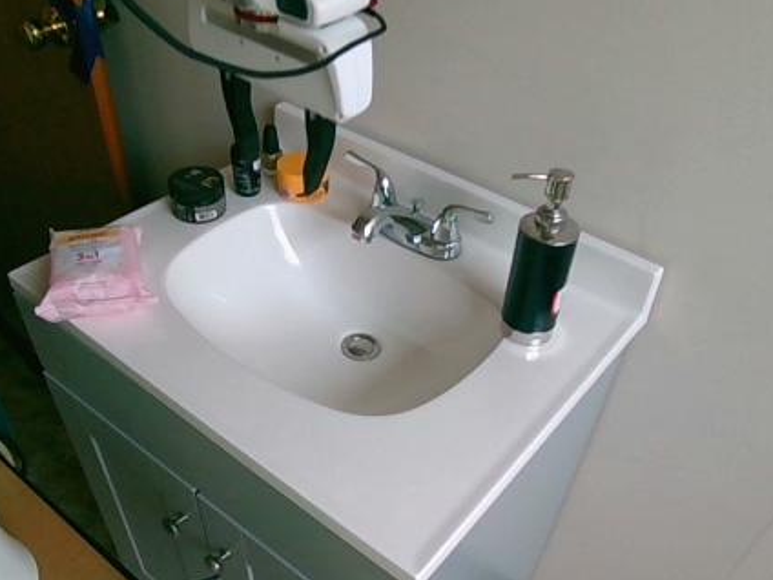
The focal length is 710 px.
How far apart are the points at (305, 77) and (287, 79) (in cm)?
2.3
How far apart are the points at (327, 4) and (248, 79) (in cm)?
16.7
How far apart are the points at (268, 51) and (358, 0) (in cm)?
9.5
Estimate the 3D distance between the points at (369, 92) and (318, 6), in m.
0.087
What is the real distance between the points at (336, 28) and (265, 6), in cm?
5.8
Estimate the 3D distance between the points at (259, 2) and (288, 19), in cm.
2.5
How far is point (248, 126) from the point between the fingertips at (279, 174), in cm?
5.4
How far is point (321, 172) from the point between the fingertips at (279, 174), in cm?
5.5
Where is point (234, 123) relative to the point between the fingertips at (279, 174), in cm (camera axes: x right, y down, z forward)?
-4.3, -4.5, -1.6
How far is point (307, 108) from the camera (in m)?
0.623
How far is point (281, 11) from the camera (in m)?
0.551
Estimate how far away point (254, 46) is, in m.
0.613
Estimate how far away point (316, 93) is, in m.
0.597
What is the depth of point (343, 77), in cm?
56.7
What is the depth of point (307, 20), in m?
0.542
